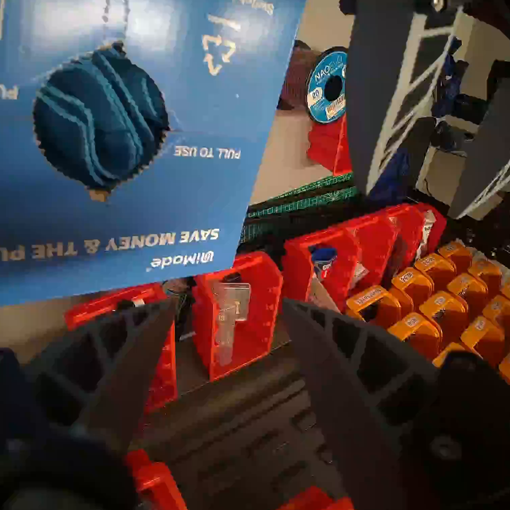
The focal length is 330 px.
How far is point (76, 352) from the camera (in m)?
0.082
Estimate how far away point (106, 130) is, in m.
0.149
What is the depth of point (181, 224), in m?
0.179
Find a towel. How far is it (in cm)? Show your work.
Pixel: (99, 119)
Edges: (44, 155), (156, 85)
Apparent size = sqrt((156 - 44)^2 + (155 - 85)^2) = 132 px
True size ≈ 5.5 cm
Depth = focal length * true size / apparent size = 330 * 5.5 / 132 = 13.8 cm
